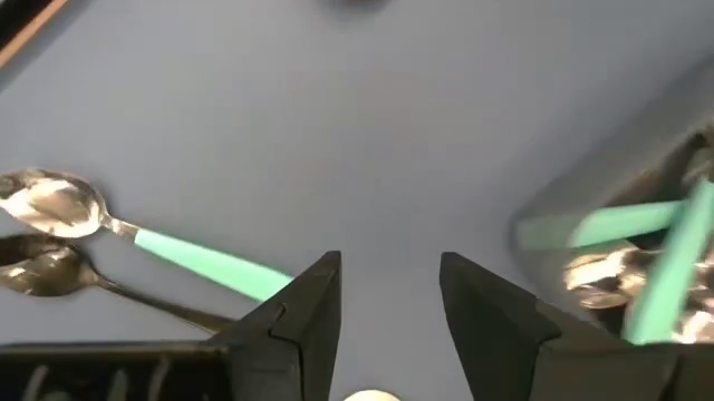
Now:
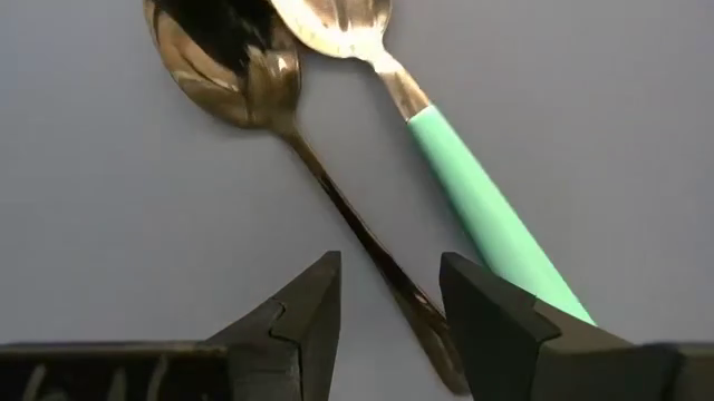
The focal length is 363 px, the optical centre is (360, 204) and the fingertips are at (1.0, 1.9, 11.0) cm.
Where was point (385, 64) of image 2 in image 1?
[114, 223]
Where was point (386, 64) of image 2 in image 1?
[113, 222]
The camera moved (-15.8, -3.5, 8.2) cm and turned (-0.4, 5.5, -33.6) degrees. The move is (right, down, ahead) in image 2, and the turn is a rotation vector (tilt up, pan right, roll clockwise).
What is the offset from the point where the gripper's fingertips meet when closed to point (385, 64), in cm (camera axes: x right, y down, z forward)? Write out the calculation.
In image 1: (114, 223)
Lens distortion: small
Without the rotation = (114, 223) rotated by (0.4, -5.5, 33.6) degrees = (96, 62)
Disparity in x = 96 - 385 = -289 px
Pixels from centre = 96 - 360 = -264 px
Depth = (focal length * move right - pixels from centre * move ahead) / disparity = (363 * (-15.8) - (-264) * 8.2) / (-289) = (-5735.4 - (-2164.8)) / (-289) = -3570.6 / (-289) = 12.4 cm
Right of the camera = (x - centre x) * depth / focal length = (385 - 360) * 12.4 / 363 = 0.9 cm
Down from the camera = (y - centre y) * depth / focal length = (64 - 204) * 12.4 / 363 = -4.8 cm
Offset = (right, down, depth) - fingertips = (0.9, -4.8, 12.4) - (1.0, 1.9, 11.0) = (-0.1, -6.7, 1.4) cm
If I closed now, would that point be between the fingertips? no
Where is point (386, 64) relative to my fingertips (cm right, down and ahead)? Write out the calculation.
In image 1: (113, 222)
Lens distortion: small
Without the rotation = (113, 222) rotated by (0.4, -5.5, 33.6) degrees = (95, 60)
Disparity in x = 95 - 386 = -291 px
Pixels from centre = 95 - 360 = -265 px
Depth = (focal length * move right - pixels from centre * move ahead) / disparity = (363 * (-15.8) - (-265) * 8.2) / (-291) = (-5735.4 - (-2173)) / (-291) = -3562.4 / (-291) = 12.2 cm
Right of the camera = (x - centre x) * depth / focal length = (386 - 360) * 12.2 / 363 = 0.9 cm
Down from the camera = (y - centre y) * depth / focal length = (64 - 204) * 12.2 / 363 = -4.7 cm
Offset = (right, down, depth) - fingertips = (0.9, -4.7, 12.2) - (1.0, 1.9, 11.0) = (-0.1, -6.6, 1.2) cm
If I closed now, would that point be between the fingertips? no
